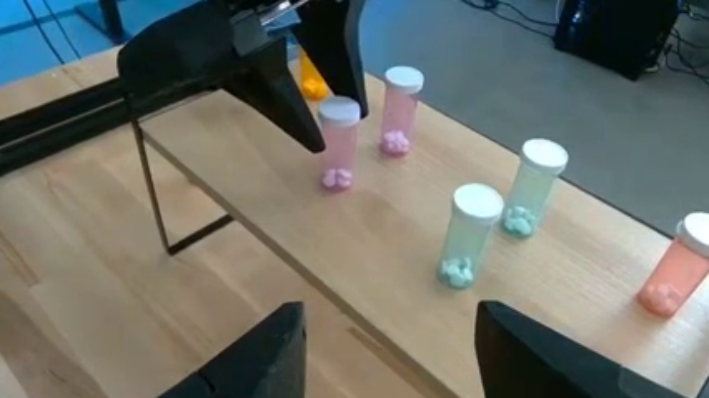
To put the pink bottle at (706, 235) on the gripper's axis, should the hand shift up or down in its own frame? It's down.
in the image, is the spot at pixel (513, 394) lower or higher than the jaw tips The spot at pixel (513, 394) is lower in the image.
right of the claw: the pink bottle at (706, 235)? yes
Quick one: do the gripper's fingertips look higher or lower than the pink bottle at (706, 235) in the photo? In the photo, the gripper's fingertips appear lower than the pink bottle at (706, 235).
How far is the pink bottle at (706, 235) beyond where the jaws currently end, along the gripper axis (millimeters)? Still 161 mm.
